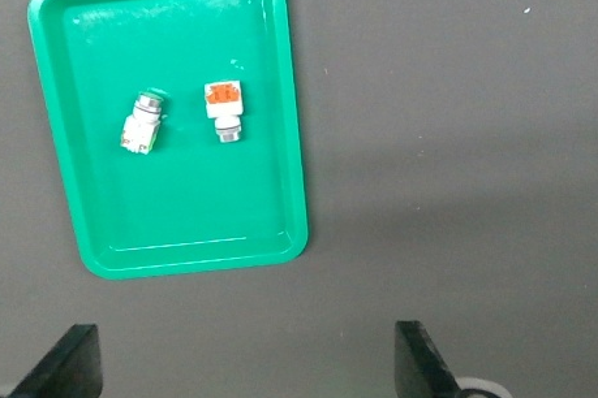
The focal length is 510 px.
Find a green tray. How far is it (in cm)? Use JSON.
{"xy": [201, 204], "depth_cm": 59.4}
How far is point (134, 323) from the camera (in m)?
0.64
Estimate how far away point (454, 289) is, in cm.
63.1
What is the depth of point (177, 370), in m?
0.66
